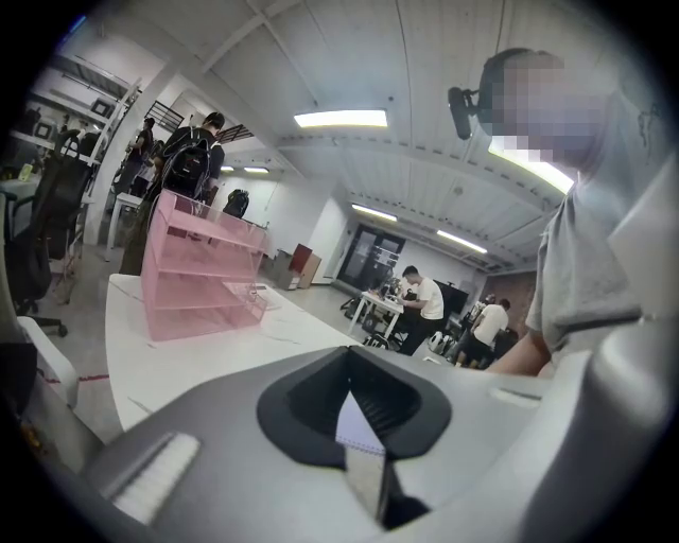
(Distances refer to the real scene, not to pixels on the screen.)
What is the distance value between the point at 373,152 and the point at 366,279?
11.231 feet

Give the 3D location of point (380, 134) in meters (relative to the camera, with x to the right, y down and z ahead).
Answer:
(0.539, -1.910, 1.830)

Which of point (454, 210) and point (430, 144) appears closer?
point (430, 144)

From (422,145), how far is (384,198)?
2.019 metres

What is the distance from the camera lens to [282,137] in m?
2.626

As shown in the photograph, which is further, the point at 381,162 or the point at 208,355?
the point at 381,162

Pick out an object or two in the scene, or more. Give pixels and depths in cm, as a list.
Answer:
- organizer (202, 281): 26.5 cm

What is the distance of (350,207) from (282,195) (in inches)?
78.25

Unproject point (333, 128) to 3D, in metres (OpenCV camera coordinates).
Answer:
(-0.134, -2.217, 2.042)

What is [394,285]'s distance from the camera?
3.038 m

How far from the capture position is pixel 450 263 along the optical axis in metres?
4.283

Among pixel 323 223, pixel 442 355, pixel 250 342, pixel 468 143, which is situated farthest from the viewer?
pixel 323 223

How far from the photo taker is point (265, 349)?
1.238 ft

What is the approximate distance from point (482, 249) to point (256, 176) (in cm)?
656.4

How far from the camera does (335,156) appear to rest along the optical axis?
277.8 cm

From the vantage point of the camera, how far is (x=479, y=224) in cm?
264.0

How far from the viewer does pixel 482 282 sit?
3.943 meters

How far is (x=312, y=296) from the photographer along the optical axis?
3.598 metres
